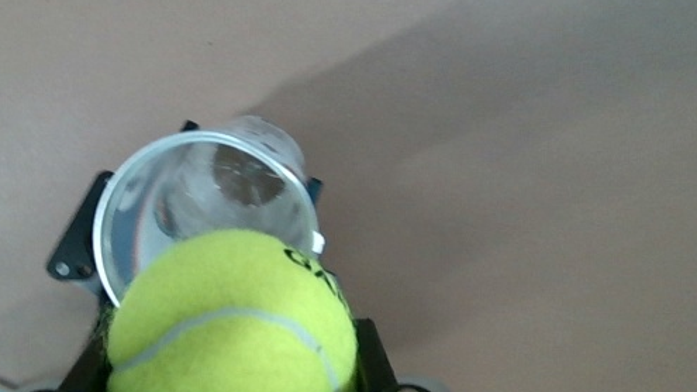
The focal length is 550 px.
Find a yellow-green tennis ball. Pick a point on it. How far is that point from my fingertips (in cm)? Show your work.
Where the fingertips would meet: at (237, 341), depth: about 16.4 cm
Yellow-green tennis ball: at (234, 346), depth: about 11.4 cm
Ahead = object depth - fingertip depth = 11.4 - 16.4 = -5.0 cm
Right of the fingertips: about 0.3 cm
Down from the fingertips: about -1.7 cm
Straight-line distance = sqrt(ahead^2 + right^2 + down^2) = sqrt((-5.0)^2 + 0.3^2 + (-1.7)^2) = 5.3 cm
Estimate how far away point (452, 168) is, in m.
0.379
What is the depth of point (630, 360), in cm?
39.4
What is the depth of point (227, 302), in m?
0.118
